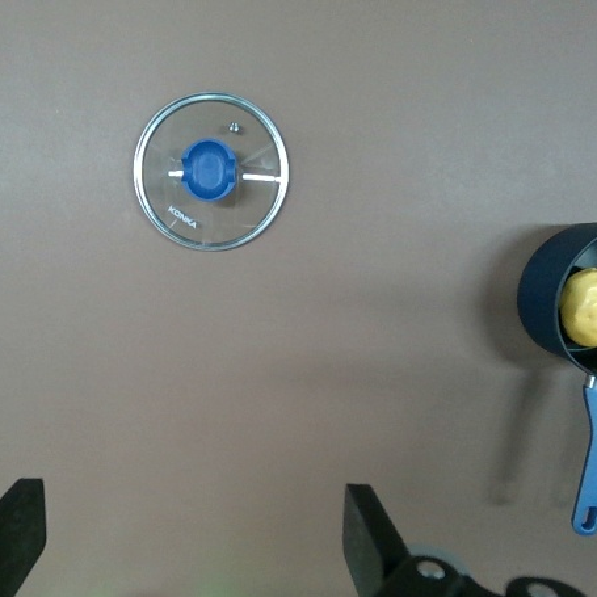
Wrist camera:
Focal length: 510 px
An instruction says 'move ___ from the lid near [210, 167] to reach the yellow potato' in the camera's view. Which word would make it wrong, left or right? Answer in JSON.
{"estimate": "left"}

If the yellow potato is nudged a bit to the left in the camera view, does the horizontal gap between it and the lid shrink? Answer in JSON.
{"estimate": "yes"}

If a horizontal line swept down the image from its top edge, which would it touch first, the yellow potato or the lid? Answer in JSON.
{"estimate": "the lid"}

